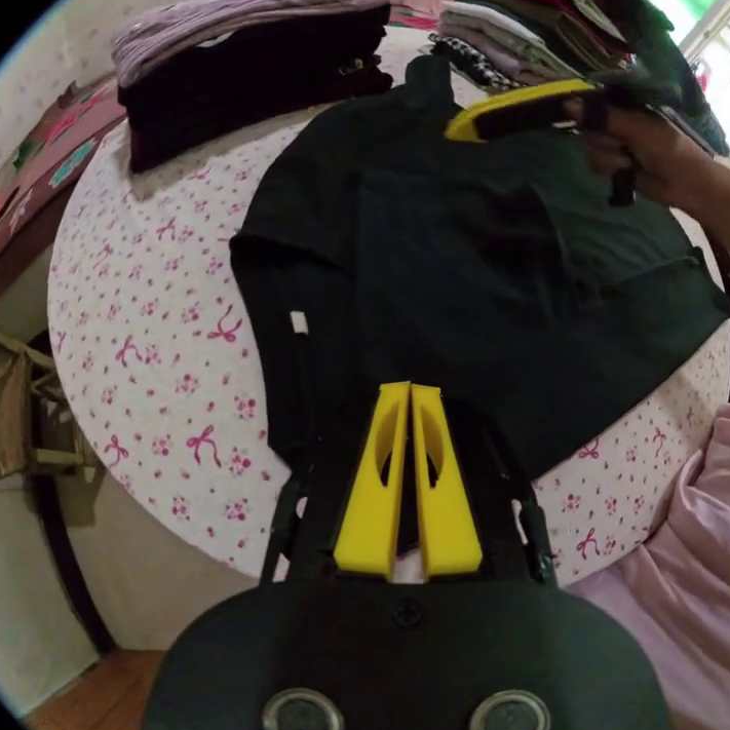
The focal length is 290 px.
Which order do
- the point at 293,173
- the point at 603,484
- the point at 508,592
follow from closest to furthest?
1. the point at 508,592
2. the point at 603,484
3. the point at 293,173

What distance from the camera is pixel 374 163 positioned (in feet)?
0.905

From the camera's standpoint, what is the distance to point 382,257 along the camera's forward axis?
0.795 feet

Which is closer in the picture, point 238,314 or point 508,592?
point 508,592

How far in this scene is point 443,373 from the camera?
0.212 meters

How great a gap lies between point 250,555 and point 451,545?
0.613 feet

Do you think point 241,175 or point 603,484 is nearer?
point 603,484

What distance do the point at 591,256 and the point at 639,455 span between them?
237 mm

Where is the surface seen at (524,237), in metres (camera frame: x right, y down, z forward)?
(0.162, -0.138, 0.258)

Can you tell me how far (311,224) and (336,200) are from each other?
0.126 ft

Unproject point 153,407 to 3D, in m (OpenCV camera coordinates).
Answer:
(-0.178, 0.031, 0.206)

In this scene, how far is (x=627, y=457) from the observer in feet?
0.657

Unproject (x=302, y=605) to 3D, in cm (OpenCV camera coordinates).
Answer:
(-1.4, 4.7, 4.4)

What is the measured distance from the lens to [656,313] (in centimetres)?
24.3

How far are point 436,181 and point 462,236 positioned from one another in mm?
83

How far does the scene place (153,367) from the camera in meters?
0.215

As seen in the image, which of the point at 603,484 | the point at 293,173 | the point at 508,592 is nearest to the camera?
the point at 508,592

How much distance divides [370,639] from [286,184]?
31.8 cm

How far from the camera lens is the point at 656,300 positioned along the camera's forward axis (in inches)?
9.82

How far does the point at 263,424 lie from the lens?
0.672ft

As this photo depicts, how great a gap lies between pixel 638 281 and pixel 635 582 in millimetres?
368

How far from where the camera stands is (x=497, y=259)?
0.247m

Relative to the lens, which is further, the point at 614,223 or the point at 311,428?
the point at 614,223
